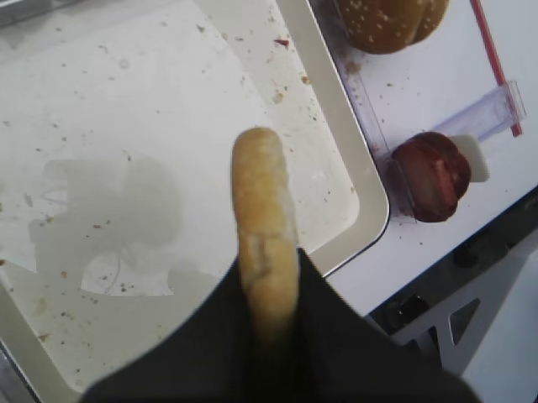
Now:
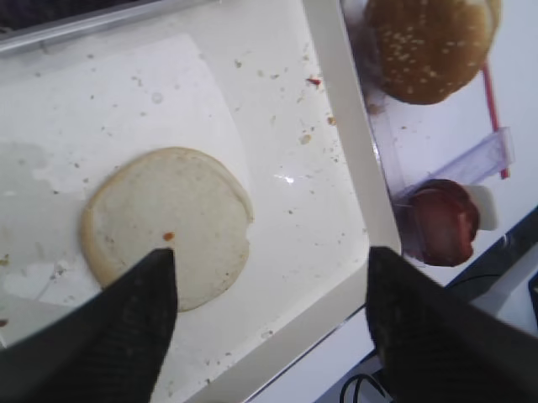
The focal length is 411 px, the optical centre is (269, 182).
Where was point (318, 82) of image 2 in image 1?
[286, 43]
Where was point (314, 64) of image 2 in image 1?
[282, 25]
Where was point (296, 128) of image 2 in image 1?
[267, 89]
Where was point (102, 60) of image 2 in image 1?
[70, 32]
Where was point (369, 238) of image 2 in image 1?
[358, 197]
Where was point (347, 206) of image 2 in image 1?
[330, 165]
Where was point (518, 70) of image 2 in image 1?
[523, 20]
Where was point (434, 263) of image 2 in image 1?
[424, 218]
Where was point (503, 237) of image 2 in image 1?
[522, 197]
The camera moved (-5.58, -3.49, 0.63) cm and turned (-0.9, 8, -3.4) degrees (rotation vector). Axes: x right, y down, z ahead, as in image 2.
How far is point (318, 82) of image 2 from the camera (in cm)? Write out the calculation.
In image 1: (286, 43)
Lens distortion: small
Corrected for the turn = (286, 43) rotated by (0.9, -8, 3.4) degrees = (237, 35)
Shift in x = 237 - 318 = -81 px
Pixels from centre = 237 - 269 = -32 px
Depth = (focal length × move right - pixels from centre × move ahead) / shift = (411 × (-5.58) - (-32) × 0.63) / (-81) = (-2293.38 - (-20.16)) / (-81) = -2273.22 / (-81) = 28.1 cm
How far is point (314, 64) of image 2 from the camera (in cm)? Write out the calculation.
In image 1: (282, 25)
Lens distortion: small
Corrected for the turn = (282, 25) rotated by (0.9, -8, 3.4) degrees = (234, 16)
Shift in x = 234 - 314 = -80 px
Pixels from centre = 234 - 269 = -35 px
Depth = (focal length × move right - pixels from centre × move ahead) / shift = (411 × (-5.58) - (-35) × 0.63) / (-80) = (-2293.38 - (-22.05)) / (-80) = -2271.33 / (-80) = 28.4 cm
